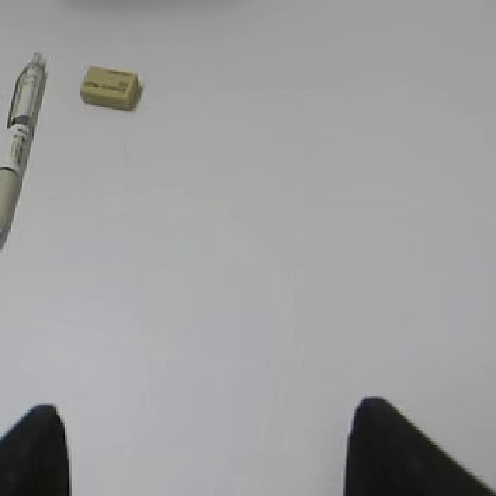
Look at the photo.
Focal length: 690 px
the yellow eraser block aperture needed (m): 0.02
